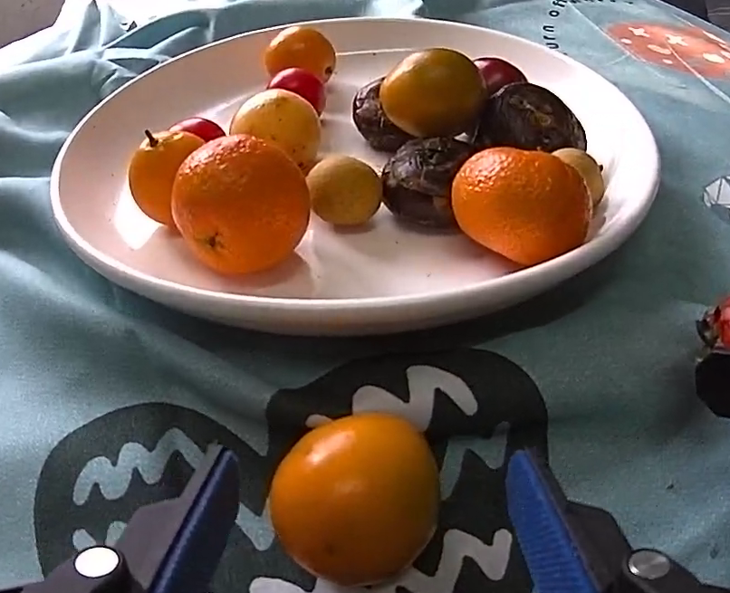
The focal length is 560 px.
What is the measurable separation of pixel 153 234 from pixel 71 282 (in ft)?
0.127

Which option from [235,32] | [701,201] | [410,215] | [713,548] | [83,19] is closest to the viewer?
[713,548]

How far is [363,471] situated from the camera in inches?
4.33

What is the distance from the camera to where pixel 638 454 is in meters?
0.138

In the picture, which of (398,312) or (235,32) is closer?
(398,312)

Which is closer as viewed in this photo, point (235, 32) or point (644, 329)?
point (644, 329)

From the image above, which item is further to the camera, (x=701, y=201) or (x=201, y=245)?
(x=701, y=201)

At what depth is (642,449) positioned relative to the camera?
0.139 m

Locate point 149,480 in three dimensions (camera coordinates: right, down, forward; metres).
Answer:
(-0.059, 0.050, 0.138)

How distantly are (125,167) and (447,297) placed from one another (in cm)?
17.6

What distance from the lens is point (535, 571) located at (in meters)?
0.091

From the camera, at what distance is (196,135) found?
196 mm

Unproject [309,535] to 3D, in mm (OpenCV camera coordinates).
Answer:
(-12, 49, 106)

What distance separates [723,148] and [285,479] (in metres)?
0.263

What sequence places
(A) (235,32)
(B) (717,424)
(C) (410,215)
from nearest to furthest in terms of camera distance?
(B) (717,424) < (C) (410,215) < (A) (235,32)

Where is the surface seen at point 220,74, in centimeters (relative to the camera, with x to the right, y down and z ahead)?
(-8.1, -12.5, 28.9)

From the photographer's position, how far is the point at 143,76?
0.266 m

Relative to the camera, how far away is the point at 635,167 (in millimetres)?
191

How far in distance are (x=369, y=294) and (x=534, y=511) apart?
9.5cm

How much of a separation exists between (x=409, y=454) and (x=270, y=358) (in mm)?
53

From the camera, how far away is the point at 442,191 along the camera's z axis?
0.186m

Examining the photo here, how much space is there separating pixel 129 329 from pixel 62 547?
0.066 meters

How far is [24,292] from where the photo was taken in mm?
180
